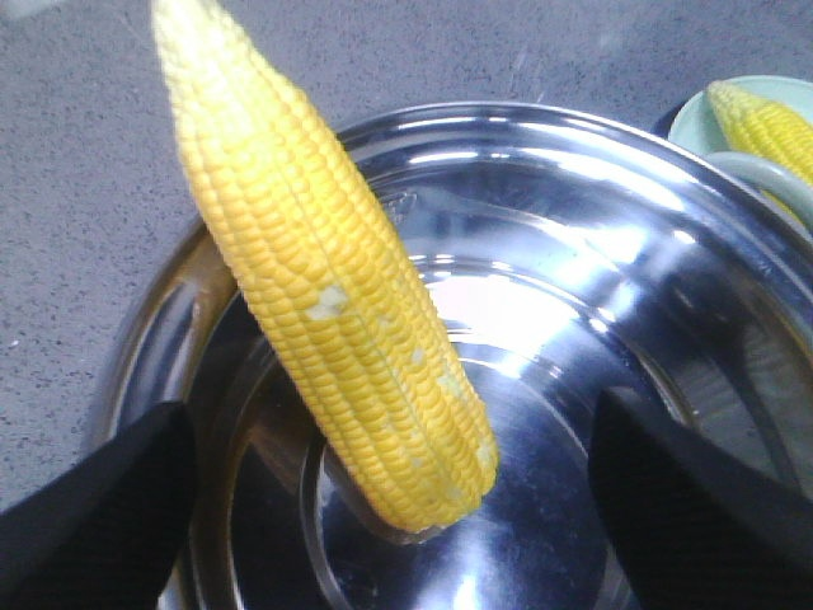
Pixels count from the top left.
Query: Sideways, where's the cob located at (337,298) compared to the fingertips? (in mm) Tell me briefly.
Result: 14 mm to the left, roughly.
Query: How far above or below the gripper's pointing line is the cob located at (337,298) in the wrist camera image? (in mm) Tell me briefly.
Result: Moving 5 mm up aligns it.
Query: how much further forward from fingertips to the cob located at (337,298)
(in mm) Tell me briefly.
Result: The cob located at (337,298): 54 mm.
